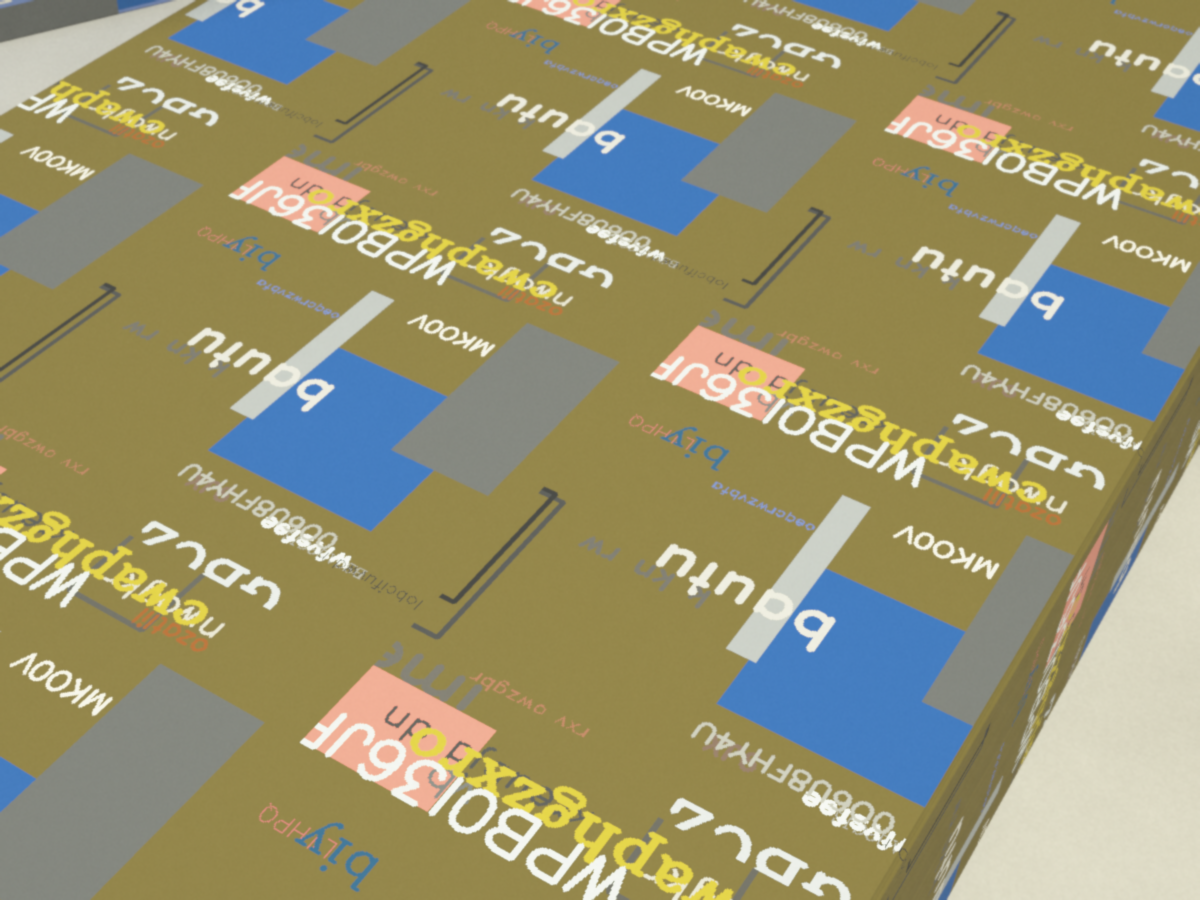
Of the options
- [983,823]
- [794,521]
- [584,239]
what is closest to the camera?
[794,521]

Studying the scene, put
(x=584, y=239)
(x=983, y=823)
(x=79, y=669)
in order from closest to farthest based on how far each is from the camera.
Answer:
1. (x=79, y=669)
2. (x=983, y=823)
3. (x=584, y=239)

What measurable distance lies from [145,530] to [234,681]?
0.092 feet

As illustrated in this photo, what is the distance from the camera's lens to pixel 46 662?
0.661ft

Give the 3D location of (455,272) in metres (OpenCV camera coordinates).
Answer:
(-0.021, -0.026, 0.259)

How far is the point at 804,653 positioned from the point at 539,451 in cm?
4.7

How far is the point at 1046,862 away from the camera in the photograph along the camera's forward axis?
24.7 cm

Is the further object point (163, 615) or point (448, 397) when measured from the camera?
point (448, 397)

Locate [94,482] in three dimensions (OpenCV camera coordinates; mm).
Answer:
(-65, 4, 223)

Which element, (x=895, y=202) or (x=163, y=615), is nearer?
(x=163, y=615)

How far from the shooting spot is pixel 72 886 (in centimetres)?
18.0

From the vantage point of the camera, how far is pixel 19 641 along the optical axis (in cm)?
20.4

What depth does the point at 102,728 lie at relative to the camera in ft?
0.64

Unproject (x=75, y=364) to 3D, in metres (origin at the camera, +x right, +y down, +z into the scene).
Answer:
(-0.072, -0.012, 0.240)

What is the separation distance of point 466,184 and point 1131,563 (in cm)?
12.4

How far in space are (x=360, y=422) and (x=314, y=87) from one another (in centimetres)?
8.6

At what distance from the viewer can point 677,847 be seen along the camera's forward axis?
18.6cm

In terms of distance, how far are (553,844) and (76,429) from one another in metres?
0.09

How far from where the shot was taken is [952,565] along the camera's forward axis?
0.22 m

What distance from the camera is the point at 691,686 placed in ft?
0.66

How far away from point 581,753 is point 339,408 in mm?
66

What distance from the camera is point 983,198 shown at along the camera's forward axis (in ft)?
0.91
